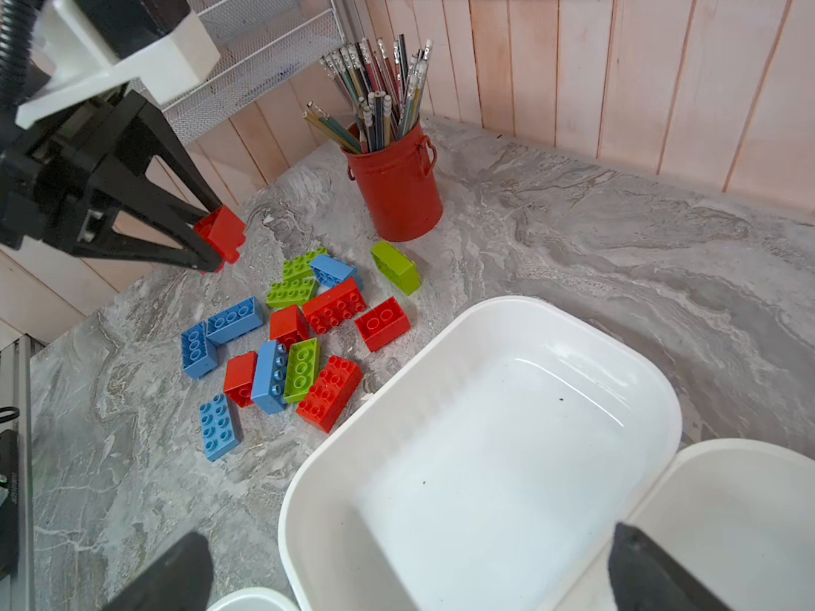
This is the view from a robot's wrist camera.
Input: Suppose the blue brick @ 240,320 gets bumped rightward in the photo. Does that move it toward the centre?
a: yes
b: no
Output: a
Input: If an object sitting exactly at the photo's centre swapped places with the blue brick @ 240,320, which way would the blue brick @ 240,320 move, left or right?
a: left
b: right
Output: b
